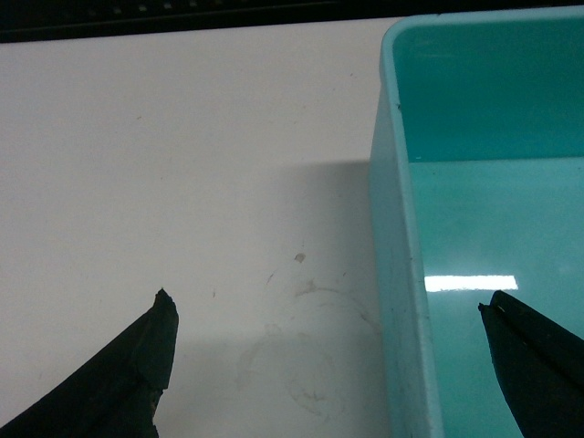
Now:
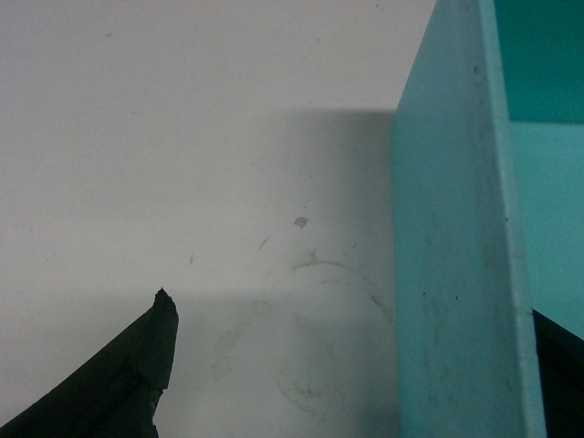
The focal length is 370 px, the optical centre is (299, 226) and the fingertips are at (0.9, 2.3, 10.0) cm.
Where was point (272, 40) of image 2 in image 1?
[268, 110]
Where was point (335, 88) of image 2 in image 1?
[321, 146]
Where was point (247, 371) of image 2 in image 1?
[264, 382]
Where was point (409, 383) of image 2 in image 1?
[392, 382]
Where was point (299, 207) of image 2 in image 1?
[298, 245]
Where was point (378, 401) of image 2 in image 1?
[371, 400]
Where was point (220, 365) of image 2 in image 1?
[242, 378]
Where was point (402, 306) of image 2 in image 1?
[384, 320]
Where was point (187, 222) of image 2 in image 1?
[208, 263]
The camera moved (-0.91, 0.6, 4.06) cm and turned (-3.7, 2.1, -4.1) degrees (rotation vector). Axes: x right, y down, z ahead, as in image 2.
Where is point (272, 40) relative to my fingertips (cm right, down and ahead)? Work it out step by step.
In image 1: (268, 110)
Lens distortion: small
Corrected for the turn = (268, 110) rotated by (3.7, -2.1, 4.1) degrees = (263, 80)
Disparity in y = 80 − 40 = 40 px
Pixels from centre = 80 − 226 = -146 px
Depth = (focal length × move down − pixels from centre × move ahead) / disparity = (370 × 0.6 − (-146) × 4.06) / 40 = (222 − (-592.76)) / 40 = 814.76 / 40 = 20.4 cm
Right of the camera = (x − centre x) × depth / focal length = (272 − 299) × 20.4 / 370 = -1.5 cm
Down from the camera = (y − centre y) × depth / focal length = (40 − 226) × 20.4 / 370 = -10.3 cm
Offset = (right, down, depth) − fingertips = (-1.5, -10.3, 20.4) − (0.9, 2.3, 10.0) = (-2.4, -12.6, 10.4) cm
Would the fingertips close on that exact spot? no
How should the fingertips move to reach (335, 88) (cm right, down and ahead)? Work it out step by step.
In image 1: (321, 146)
Lens distortion: small
Corrected for the turn = (321, 146) rotated by (3.7, -2.1, 4.1) degrees = (314, 122)
Disparity in y = 122 − 88 = 34 px
Pixels from centre = 122 − 226 = -104 px
Depth = (focal length × move down − pixels from centre × move ahead) / disparity = (370 × 0.6 − (-104) × 4.06) / 34 = (222 − (-422.24)) / 34 = 644.24 / 34 = 18.9 cm
Right of the camera = (x − centre x) × depth / focal length = (335 − 299) × 18.9 / 370 = 1.8 cm
Down from the camera = (y − centre y) × depth / focal length = (88 − 226) × 18.9 / 370 = -7.0 cm
Offset = (right, down, depth) − fingertips = (1.8, -7.0, 18.9) − (0.9, 2.3, 10.0) = (0.9, -9.3, 8.9) cm
Would the fingertips close on that exact spot? no
